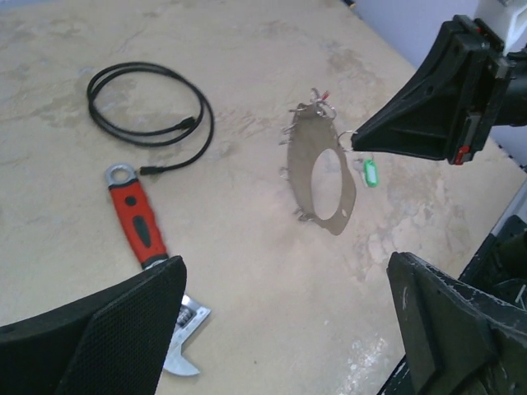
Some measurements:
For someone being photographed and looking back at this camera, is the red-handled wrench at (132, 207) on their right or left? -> right
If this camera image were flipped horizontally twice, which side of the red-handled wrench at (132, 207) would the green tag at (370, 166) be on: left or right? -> right
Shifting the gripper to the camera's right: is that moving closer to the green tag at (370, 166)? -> yes
